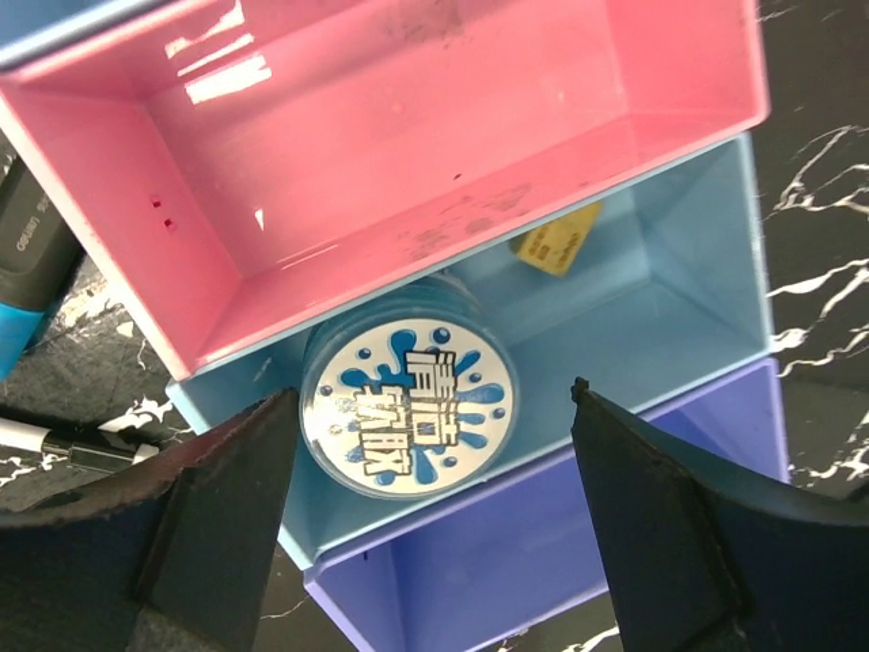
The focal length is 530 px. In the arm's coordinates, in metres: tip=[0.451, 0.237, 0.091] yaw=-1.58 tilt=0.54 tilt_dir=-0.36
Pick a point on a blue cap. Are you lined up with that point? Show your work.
Blue cap: at (19, 325)
Going straight down, the gripper lands at: (431, 395)
Error right in the image ≈ -0.134 m
Error up in the image ≈ 0.010 m
Image right, in the arm's axes = (cos(yaw), sin(yaw)) = (cos(-1.58), sin(-1.58)) = (-0.009, -1.000)
Image up, in the arm's axes = (-sin(yaw), cos(yaw)) = (1.000, -0.009)
Move = error right × image right + error up × image up = -0.134 × (-0.009, -1.000) + 0.010 × (1.000, -0.009) = (0.011, 0.134) m
New position = tip + move = (0.451, 0.237) + (0.011, 0.134) = (0.462, 0.371) m
Length of the move = √(0.011² + 0.134²) = 0.134 m
Lined up (within 0.02 m)? 0.134 ≥ 0.02, so no
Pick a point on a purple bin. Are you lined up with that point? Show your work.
Purple bin: at (456, 576)
Going straight down, the gripper lands at: (431, 395)
Error right in the image ≈ 0.017 m
Error up in the image ≈ -0.111 m
Image right, in the arm's axes = (cos(yaw), sin(yaw)) = (cos(-1.58), sin(-1.58)) = (-0.009, -1.000)
Image up, in the arm's axes = (-sin(yaw), cos(yaw)) = (1.000, -0.009)
Move = error right × image right + error up × image up = 0.017 × (-0.009, -1.000) + (-0.111) × (1.000, -0.009) = (-0.111, -0.016) m
New position = tip + move = (0.451, 0.237) + (-0.111, -0.016) = (0.340, 0.221) m
Length of the move = √((-0.111)² + (-0.016)²) = 0.112 m
Lined up (within 0.02 m)? 0.112 ≥ 0.02, so no
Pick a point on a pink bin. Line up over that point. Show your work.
Pink bin: at (258, 162)
Going straight down, the gripper lands at: (431, 395)
Error right in the image ≈ -0.048 m
Error up in the image ≈ 0.062 m
Image right, in the arm's axes = (cos(yaw), sin(yaw)) = (cos(-1.58), sin(-1.58)) = (-0.009, -1.000)
Image up, in the arm's axes = (-sin(yaw), cos(yaw)) = (1.000, -0.009)
Move = error right × image right + error up × image up = -0.048 × (-0.009, -1.000) + 0.062 × (1.000, -0.009) = (0.062, 0.047) m
New position = tip + move = (0.451, 0.237) + (0.062, 0.047) = (0.513, 0.284) m
Length of the move = √(0.062² + 0.047²) = 0.078 m
Lined up before moving (within 0.02 m)? 0.078 ≥ 0.02, so no
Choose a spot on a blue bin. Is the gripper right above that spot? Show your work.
Blue bin: at (659, 311)
Going straight down, the gripper lands at: (431, 395)
Error right in the image ≈ 0.099 m
Error up in the image ≈ 0.004 m
Image right, in the arm's axes = (cos(yaw), sin(yaw)) = (cos(-1.58), sin(-1.58)) = (-0.009, -1.000)
Image up, in the arm's axes = (-sin(yaw), cos(yaw)) = (1.000, -0.009)
Move = error right × image right + error up × image up = 0.099 × (-0.009, -1.000) + 0.004 × (1.000, -0.009) = (0.003, -0.099) m
New position = tip + move = (0.451, 0.237) + (0.003, -0.099) = (0.454, 0.138) m
Length of the move = √(0.003² + (-0.099)²) = 0.099 m
Lined up (within 0.02 m)? 0.099 ≥ 0.02, so no
